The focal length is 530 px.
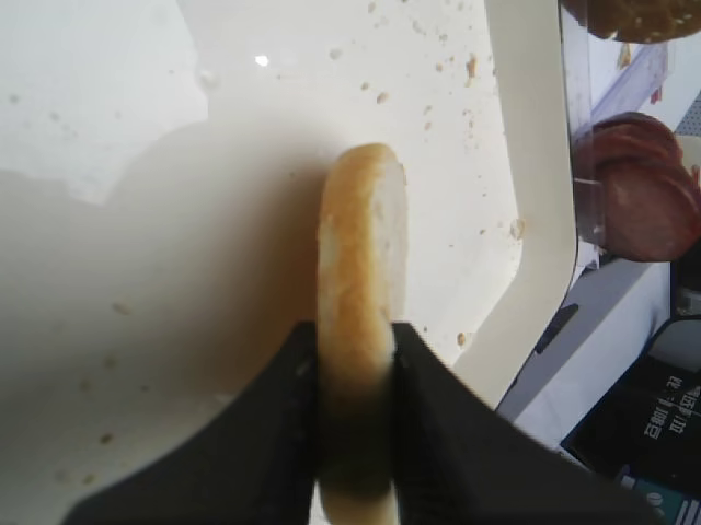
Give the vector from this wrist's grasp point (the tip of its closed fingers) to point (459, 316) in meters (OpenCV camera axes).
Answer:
(0.047, 0.008, 0.119)

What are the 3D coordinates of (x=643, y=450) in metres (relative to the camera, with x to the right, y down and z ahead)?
(1.336, 0.975, 2.477)

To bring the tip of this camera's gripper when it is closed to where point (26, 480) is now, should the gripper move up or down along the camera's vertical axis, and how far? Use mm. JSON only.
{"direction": "down", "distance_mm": 25}

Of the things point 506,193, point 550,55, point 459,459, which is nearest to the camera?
point 459,459

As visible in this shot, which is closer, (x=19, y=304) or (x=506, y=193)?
(x=19, y=304)

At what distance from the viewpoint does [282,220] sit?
0.150 meters

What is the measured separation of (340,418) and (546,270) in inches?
7.68

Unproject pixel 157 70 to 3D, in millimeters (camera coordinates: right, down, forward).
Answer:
(-41, -36, 115)

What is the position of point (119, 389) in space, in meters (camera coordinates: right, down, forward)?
(-0.054, 0.036, 0.127)

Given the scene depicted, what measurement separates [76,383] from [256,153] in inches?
2.66

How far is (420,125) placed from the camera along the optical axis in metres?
0.185

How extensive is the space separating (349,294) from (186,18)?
0.070m

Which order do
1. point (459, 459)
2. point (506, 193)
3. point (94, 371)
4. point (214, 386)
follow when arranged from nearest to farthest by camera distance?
point (459, 459), point (94, 371), point (214, 386), point (506, 193)

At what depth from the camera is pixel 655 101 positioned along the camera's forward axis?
0.372 metres

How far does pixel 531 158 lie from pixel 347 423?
171 mm

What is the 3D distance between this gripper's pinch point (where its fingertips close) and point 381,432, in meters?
0.022

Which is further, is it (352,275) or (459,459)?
(352,275)

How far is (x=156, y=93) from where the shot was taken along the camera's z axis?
116mm

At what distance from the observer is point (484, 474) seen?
0.201 ft

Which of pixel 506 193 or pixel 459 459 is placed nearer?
pixel 459 459

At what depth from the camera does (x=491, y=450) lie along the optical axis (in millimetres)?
68

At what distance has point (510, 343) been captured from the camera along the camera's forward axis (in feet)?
0.832

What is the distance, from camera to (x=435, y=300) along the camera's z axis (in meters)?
0.221

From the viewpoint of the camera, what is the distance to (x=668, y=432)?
248.1 centimetres

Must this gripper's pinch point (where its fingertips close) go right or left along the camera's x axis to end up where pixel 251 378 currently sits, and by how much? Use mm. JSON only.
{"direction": "left", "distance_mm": 30}

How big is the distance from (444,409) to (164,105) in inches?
3.39

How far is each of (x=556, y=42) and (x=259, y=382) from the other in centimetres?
17.1
